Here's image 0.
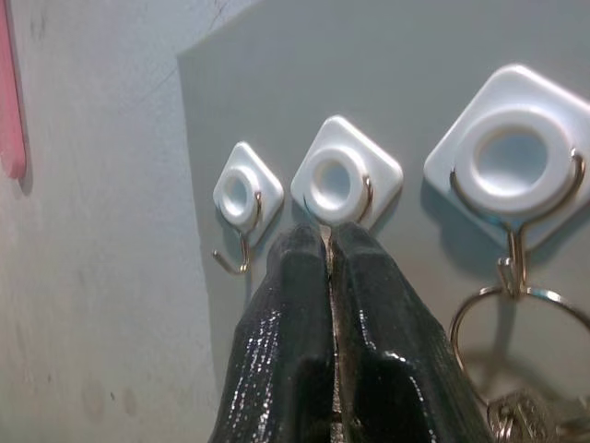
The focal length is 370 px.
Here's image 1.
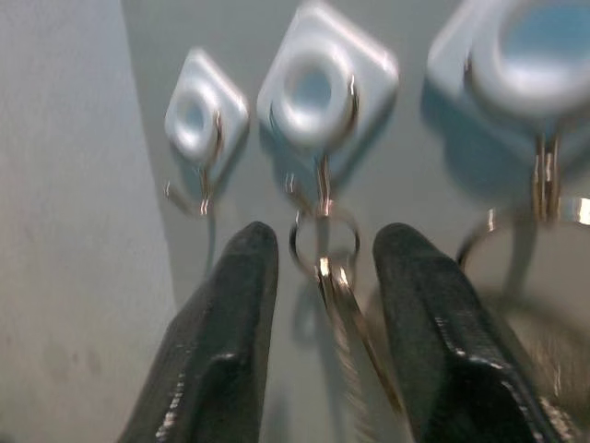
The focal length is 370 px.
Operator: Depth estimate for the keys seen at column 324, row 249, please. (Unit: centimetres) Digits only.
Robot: 14.1
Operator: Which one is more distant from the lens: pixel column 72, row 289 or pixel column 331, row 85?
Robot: pixel column 72, row 289
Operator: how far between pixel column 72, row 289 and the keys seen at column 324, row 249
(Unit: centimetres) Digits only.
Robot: 29.7
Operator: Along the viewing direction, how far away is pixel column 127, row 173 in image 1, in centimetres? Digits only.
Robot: 23.4
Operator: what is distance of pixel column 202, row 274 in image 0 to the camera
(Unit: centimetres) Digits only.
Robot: 25.2
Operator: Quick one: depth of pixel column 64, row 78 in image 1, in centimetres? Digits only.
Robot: 26.3
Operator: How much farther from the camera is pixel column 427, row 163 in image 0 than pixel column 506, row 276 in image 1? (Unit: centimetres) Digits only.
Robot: 2.7
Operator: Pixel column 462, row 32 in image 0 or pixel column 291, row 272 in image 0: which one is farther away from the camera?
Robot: pixel column 462, row 32 in image 0
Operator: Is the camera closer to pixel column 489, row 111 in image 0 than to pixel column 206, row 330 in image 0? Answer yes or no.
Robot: yes
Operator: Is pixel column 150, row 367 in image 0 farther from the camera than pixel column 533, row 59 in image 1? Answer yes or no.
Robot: yes
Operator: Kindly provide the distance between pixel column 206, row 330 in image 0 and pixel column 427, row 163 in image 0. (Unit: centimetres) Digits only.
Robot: 19.0
